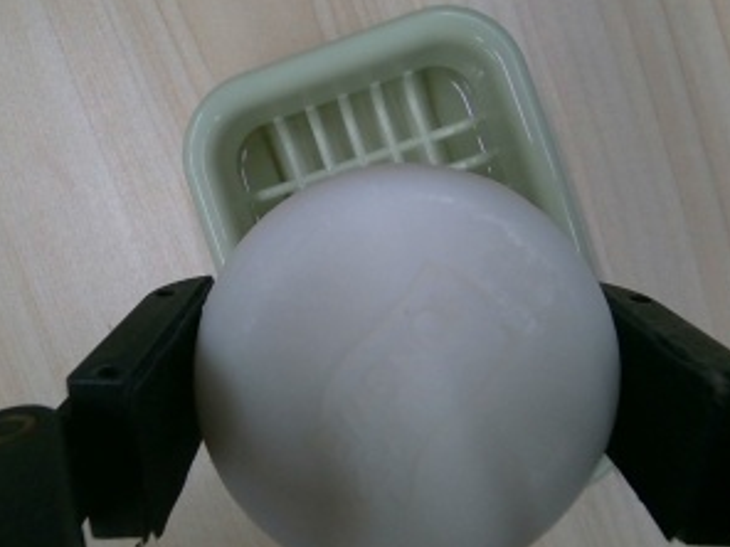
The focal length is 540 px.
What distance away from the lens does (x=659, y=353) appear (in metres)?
0.08

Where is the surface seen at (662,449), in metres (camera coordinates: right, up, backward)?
(0.041, -0.024, -0.075)

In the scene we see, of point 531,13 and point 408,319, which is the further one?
point 531,13

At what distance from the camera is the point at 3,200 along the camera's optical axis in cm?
15.6

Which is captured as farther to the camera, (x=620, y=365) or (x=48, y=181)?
(x=48, y=181)

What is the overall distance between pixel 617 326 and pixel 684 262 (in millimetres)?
99

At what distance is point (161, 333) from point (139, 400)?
0.01m

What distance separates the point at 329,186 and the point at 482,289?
25mm

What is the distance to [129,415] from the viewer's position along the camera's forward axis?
64 millimetres

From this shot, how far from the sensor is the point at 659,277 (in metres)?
0.17

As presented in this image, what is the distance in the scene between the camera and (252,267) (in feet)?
0.24

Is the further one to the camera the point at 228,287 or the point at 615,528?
the point at 615,528

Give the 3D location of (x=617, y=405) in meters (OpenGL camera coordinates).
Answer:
(0.039, -0.021, -0.085)

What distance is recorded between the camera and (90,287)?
0.522ft

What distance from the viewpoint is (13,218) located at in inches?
6.17

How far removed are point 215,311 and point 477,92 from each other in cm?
8.9

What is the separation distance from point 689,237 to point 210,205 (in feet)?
0.46

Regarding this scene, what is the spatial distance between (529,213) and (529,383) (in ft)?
0.08

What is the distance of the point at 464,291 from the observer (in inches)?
2.81

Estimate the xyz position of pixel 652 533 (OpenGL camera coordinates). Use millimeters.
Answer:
(89, -81, -171)

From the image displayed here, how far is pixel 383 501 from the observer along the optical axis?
2.85 inches
